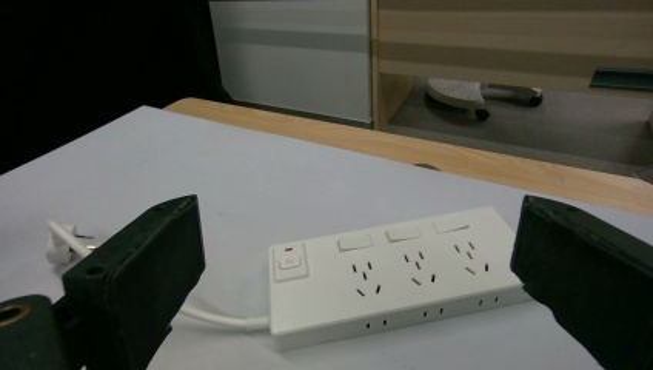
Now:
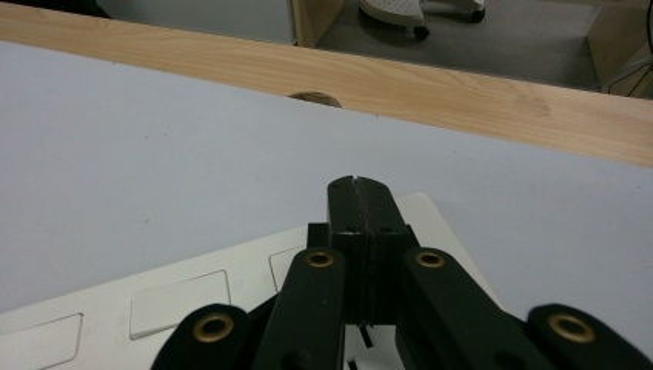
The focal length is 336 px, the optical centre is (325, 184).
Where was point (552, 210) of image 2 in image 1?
hidden
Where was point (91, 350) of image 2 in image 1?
[378, 243]
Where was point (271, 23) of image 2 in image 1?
[354, 105]
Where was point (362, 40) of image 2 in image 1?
[428, 120]
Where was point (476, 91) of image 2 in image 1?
[520, 167]
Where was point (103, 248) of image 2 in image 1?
[350, 224]
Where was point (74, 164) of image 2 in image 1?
[321, 191]
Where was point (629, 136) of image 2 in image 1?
[610, 195]
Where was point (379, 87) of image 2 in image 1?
[462, 162]
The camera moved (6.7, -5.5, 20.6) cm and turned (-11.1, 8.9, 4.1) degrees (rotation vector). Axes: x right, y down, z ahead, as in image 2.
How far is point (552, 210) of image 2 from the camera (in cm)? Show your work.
In image 1: hidden, so can't triangulate
Depth ≈ 14.9 cm
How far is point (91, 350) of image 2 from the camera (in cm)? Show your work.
In image 1: (378, 243)
Lens distortion: small
Without the rotation = (378, 243) rotated by (11.1, -8.9, -4.1) degrees = (327, 175)
Disparity in x = 327 − 91 = 236 px
Pixels from centre = 327 − 325 = 2 px
Depth = (focal length × move right − pixels from centre × move ahead) / disparity = (336 × 6.7 − 2 × 20.6) / 236 = (2251.2 − 41.2) / 236 = 2210 / 236 = 9.4 cm
